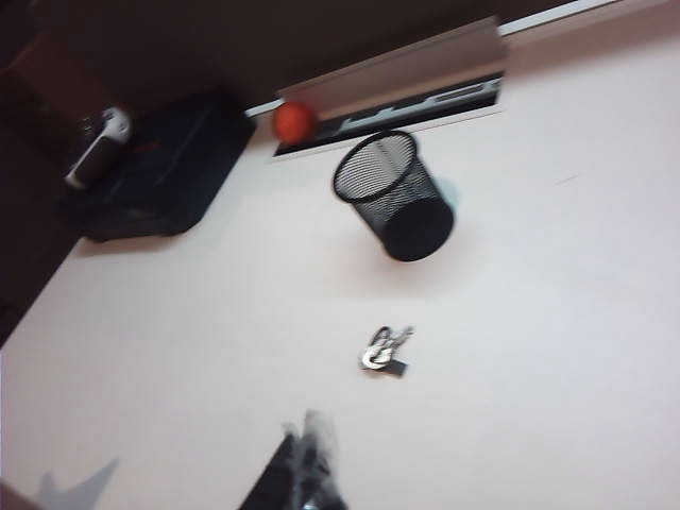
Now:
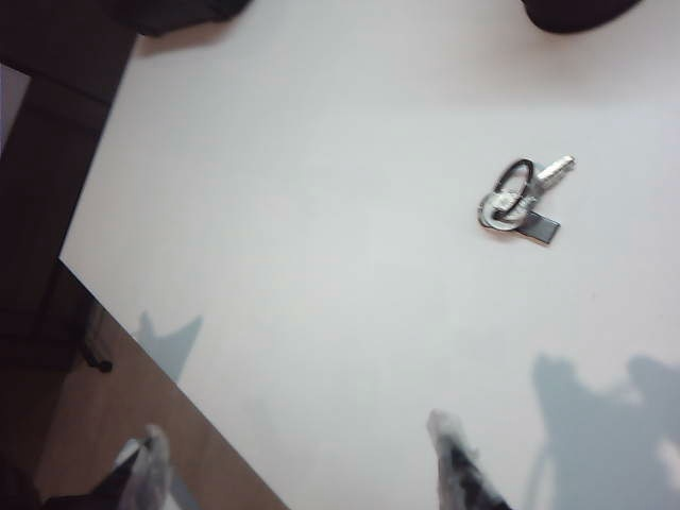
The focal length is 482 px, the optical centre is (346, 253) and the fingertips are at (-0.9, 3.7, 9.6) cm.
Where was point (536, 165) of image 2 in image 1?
[392, 331]
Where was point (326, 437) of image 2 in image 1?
out of view
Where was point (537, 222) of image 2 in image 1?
[395, 364]
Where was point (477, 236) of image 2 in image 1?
[357, 375]
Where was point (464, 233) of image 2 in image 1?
[350, 373]
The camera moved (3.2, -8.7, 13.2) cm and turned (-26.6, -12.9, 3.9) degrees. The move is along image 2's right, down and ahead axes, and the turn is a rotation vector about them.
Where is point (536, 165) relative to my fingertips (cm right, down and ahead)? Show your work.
Same point in image 1: (392, 331)
Lens distortion: small
Without the rotation = (392, 331) rotated by (26.6, 12.9, -3.9) degrees = (509, 91)
Shift in y = 91 - 165 = -74 px
Pixels from centre = 91 - 253 = -162 px
Depth = (focal length * move down - pixels from centre * move ahead) / shift = (482 * (-8.7) - (-162) * 13.2) / (-74) = (-4193.4 - (-2138.4)) / (-74) = -2055 / (-74) = 27.8 cm
Right of the camera = (x - centre x) * depth / focal length = (536 - 346) * 27.8 / 482 = 11.0 cm
Down from the camera = (y - centre y) * depth / focal length = (165 - 253) * 27.8 / 482 = -5.1 cm
Offset = (right, down, depth) - fingertips = (11.0, -5.1, 27.8) - (-0.9, 3.7, 9.6) = (11.9, -8.8, 18.2) cm
Between the fingers? no
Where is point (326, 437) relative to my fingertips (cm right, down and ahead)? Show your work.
Same point in image 1: out of view, so can't triangulate
Depth by eye: about 33.2 cm
Right of the camera = (x - centre x) * depth / focal length = (326 - 346) * 33.2 / 482 = -1.4 cm
Down from the camera = (y - centre y) * depth / focal length = (437 - 253) * 33.2 / 482 = 12.7 cm
Offset = (right, down, depth) - fingertips = (-1.4, 12.7, 33.2) - (-0.9, 3.7, 9.6) = (-0.5, 9.0, 23.6) cm
Between the fingers? no
